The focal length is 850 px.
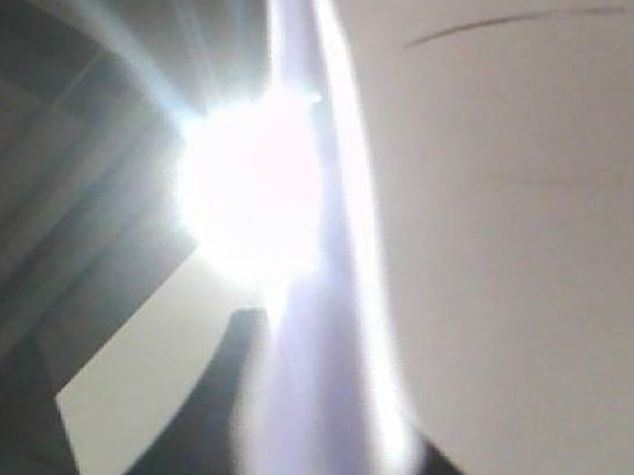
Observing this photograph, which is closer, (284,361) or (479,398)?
(284,361)

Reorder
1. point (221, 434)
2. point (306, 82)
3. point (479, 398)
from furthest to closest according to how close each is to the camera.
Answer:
point (479, 398)
point (306, 82)
point (221, 434)

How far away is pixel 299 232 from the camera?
0.696 feet

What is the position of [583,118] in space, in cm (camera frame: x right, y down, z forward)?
(5.7, -2.6, 18.5)

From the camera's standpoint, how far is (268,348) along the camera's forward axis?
104mm

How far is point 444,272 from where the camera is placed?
7.70 inches

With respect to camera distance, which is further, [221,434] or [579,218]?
[579,218]

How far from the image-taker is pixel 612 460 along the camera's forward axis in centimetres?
20.3

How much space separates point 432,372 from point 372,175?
0.154 ft

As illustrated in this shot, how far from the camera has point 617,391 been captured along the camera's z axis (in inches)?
7.85

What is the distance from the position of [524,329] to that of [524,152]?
0.039m

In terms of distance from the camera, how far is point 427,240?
195mm

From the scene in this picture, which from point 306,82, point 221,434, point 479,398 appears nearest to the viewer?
point 221,434

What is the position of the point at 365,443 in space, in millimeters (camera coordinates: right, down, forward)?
(8, 33, 143)

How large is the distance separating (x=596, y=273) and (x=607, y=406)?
0.100 feet

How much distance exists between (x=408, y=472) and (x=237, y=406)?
0.065 ft

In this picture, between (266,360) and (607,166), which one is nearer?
(266,360)

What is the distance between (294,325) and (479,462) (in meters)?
0.105

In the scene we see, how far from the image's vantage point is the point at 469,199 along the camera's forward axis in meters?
0.192

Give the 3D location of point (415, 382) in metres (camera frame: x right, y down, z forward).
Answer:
(0.022, 0.033, 0.204)

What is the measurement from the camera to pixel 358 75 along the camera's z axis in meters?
0.189

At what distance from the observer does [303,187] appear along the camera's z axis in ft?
0.465
